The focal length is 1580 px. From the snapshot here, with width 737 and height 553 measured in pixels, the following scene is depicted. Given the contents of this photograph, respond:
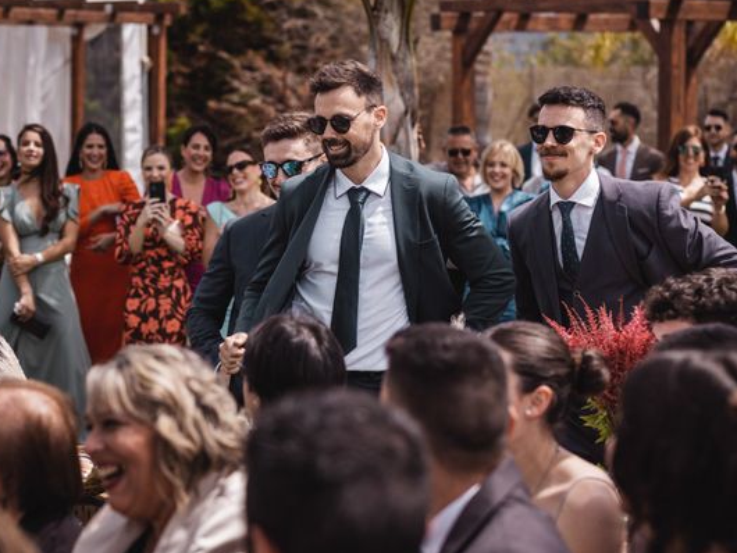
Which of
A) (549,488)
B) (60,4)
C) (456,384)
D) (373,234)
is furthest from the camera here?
(60,4)

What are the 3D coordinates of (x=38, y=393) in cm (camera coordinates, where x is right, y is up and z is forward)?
(-76, -27, 366)

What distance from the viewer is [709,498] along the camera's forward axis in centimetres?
276

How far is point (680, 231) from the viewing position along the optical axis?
226 inches

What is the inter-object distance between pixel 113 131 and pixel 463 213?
17606mm

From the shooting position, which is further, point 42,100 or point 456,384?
point 42,100

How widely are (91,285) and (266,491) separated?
8077 mm

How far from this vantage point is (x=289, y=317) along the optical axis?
4138mm

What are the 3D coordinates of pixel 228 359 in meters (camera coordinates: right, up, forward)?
(-0.46, -0.28, 5.26)

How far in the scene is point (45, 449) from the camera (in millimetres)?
3642

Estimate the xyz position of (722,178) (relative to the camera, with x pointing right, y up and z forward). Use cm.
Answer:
(222, 61, 995)

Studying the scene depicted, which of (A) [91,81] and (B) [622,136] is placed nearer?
(B) [622,136]

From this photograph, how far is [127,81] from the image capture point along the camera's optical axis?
17682mm

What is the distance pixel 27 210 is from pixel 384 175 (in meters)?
4.61

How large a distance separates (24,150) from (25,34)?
8.86 metres

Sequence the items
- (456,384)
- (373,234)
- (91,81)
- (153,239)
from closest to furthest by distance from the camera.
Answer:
1. (456,384)
2. (373,234)
3. (153,239)
4. (91,81)

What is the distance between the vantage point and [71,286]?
33.3 feet

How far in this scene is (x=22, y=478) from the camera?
364 centimetres

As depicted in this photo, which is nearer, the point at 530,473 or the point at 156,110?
the point at 530,473

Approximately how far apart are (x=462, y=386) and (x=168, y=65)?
21539mm

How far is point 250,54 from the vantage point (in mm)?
24248

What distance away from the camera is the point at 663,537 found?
283 cm

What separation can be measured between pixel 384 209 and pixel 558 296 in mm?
802
